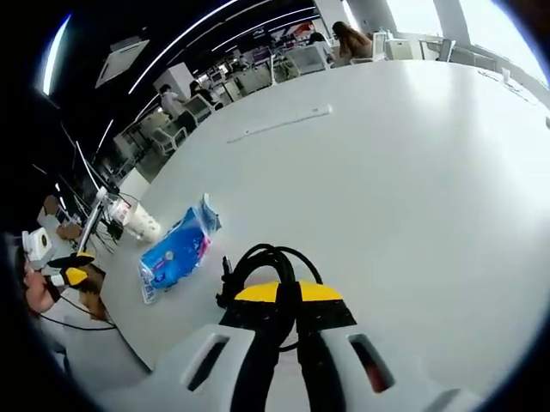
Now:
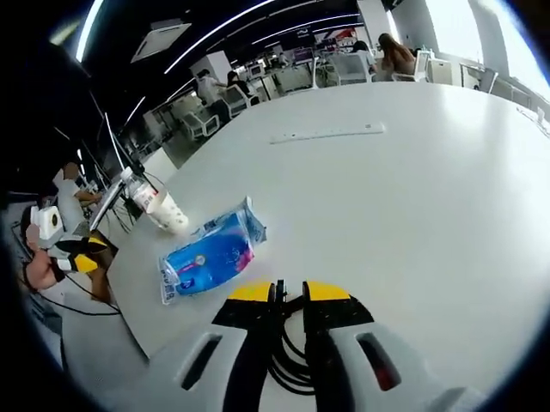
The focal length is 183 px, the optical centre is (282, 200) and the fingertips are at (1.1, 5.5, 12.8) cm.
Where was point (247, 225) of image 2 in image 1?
[203, 216]
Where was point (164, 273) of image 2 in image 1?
[142, 275]
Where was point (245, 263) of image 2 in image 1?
[203, 250]
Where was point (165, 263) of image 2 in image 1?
[140, 263]
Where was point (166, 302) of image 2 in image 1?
[148, 301]
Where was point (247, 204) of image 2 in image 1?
[204, 200]
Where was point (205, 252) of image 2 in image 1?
[173, 248]
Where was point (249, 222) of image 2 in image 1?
[206, 215]
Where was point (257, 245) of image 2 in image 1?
[213, 233]
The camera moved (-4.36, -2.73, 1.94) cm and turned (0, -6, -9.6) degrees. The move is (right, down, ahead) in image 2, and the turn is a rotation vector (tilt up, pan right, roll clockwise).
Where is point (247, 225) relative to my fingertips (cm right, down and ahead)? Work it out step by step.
Match in image 1: (203, 216)
Lens distortion: too large to triangulate
Depth ~ 25.6 cm
Right of the camera ~ -5.1 cm
Down from the camera ~ 3.5 cm
From the fingertips = (right, down, depth) - fingertips = (-5.1, 3.5, 25.6) - (1.1, 5.5, 12.8) = (-6.2, -2.0, 12.8) cm
Would closing now pinch that exact spot? no
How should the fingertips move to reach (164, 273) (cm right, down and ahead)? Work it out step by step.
Match in image 1: (142, 275)
Lens distortion: too large to triangulate
Depth ~ 23.9 cm
Right of the camera ~ -19.7 cm
Down from the camera ~ 12.1 cm
From the fingertips = (right, down, depth) - fingertips = (-19.7, 12.1, 23.9) - (1.1, 5.5, 12.8) = (-20.8, 6.6, 11.1) cm
Would closing now pinch that exact spot? no
